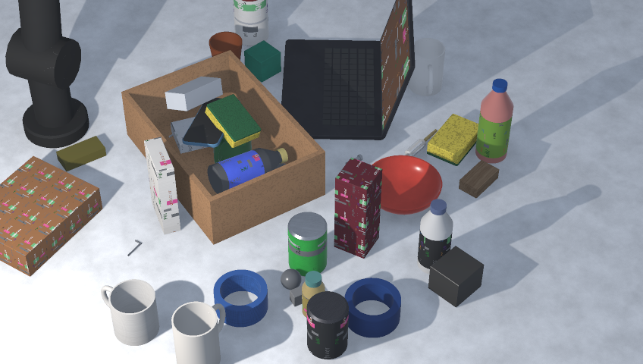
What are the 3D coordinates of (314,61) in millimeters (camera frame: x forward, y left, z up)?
(2877, 16, 274)

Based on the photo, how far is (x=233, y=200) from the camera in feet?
8.000

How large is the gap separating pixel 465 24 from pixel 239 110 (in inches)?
27.17

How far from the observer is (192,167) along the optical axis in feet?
8.656

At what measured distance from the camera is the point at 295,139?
258.3 cm

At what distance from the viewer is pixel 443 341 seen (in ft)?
7.604

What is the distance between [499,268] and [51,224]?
34.12 inches

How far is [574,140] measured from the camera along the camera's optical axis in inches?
106.56

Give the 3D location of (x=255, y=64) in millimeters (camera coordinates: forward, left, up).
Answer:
(2819, 146, 262)

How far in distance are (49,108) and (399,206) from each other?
2.477ft

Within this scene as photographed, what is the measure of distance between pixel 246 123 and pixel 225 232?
236mm

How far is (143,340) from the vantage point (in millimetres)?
2302

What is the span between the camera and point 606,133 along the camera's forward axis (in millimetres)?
2724

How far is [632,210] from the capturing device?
2.559 m

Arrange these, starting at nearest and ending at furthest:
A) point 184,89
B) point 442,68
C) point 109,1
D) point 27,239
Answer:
point 27,239 → point 184,89 → point 442,68 → point 109,1

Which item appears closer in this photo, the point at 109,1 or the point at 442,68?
the point at 442,68

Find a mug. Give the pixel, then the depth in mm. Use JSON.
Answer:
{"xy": [133, 311], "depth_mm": 2361}
